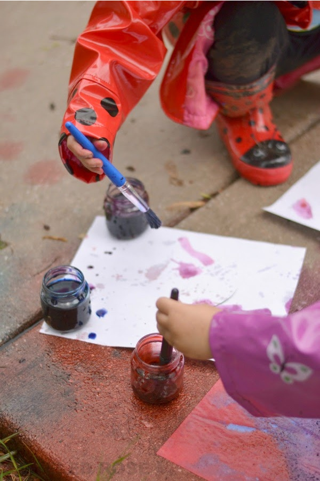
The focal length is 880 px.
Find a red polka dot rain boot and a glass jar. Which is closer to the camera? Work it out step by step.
Red polka dot rain boot: pixel (252, 130), depth ~ 125.6 cm
Glass jar: pixel (155, 372), depth ~ 91.1 cm
Comparison: 91.1 < 125.6
Answer: glass jar
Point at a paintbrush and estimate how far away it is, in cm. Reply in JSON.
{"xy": [116, 177], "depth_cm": 99.7}
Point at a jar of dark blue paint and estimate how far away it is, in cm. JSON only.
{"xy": [65, 298], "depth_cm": 98.2}
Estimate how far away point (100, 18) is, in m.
1.081
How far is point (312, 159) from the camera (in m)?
1.286
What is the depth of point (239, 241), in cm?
112.7
